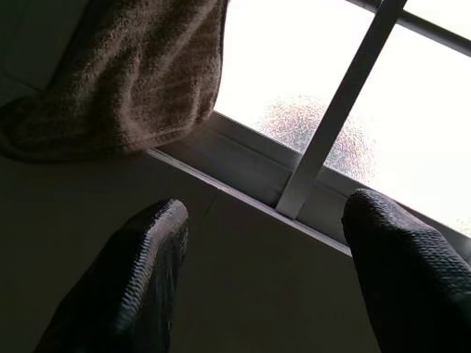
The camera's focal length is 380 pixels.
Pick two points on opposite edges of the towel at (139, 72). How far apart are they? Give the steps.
Physical size ≈ 12.1 cm
Opposite edges: (78, 24), (201, 122)
Apparent size = √((201 − 78)² + (122 − 24)²) = 157 px
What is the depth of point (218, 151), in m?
0.356
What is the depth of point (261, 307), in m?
0.266
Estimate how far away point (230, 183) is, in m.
0.353
